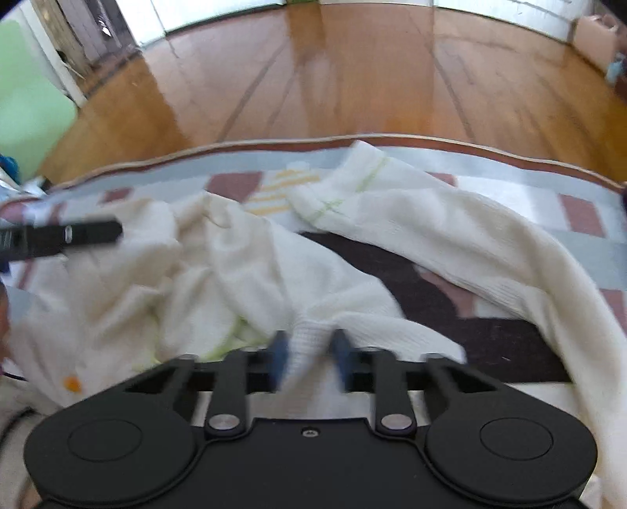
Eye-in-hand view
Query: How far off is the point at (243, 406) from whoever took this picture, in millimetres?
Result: 64 millimetres
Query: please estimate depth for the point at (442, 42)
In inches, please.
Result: 17.2 inches
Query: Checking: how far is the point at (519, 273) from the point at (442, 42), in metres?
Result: 0.594 metres
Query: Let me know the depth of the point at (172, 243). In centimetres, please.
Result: 18.6 centimetres
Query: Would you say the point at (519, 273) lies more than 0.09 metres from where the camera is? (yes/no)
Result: yes
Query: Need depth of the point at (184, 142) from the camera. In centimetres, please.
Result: 34.8 centimetres
